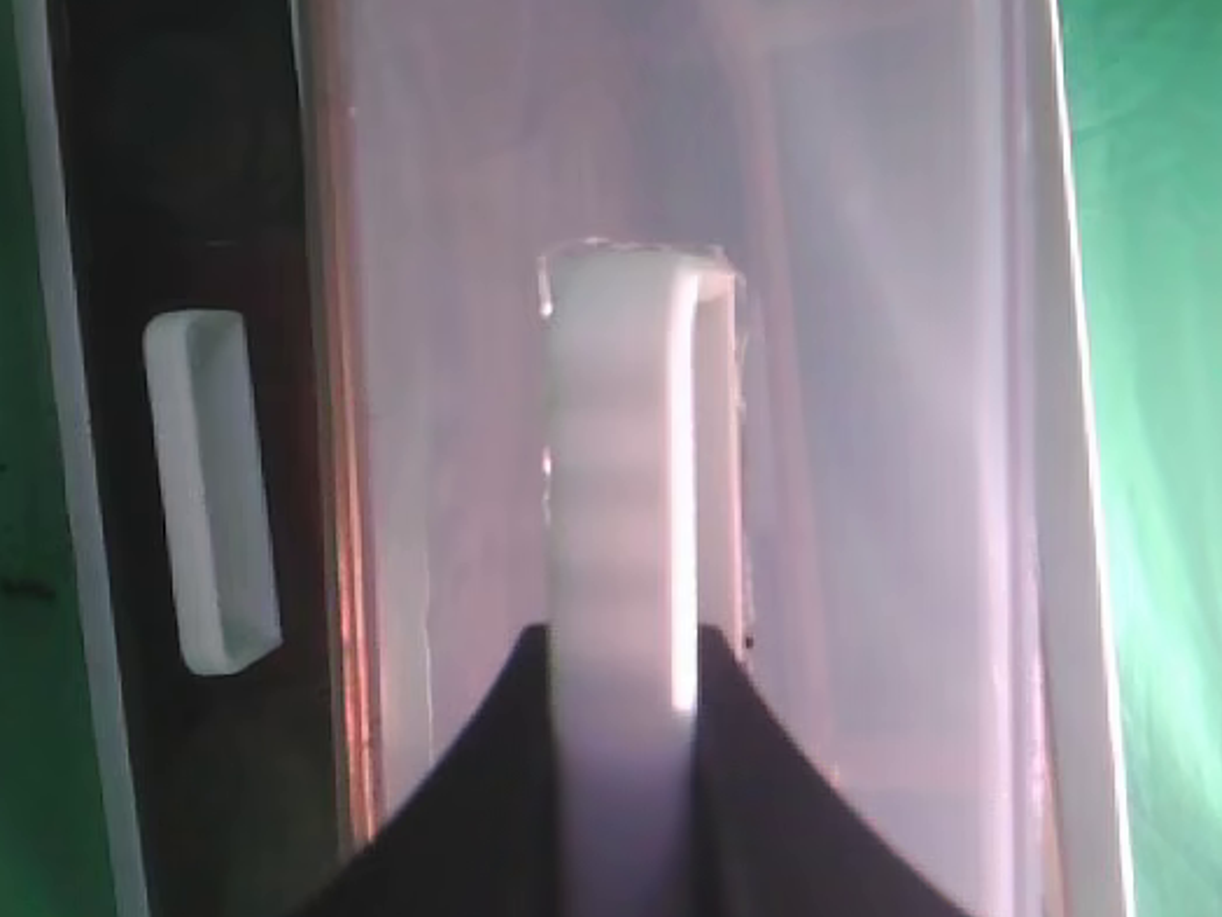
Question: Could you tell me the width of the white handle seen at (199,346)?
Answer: approx. 0.032m

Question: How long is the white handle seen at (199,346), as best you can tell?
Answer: approx. 0.111m

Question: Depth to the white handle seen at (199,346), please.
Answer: approx. 0.359m

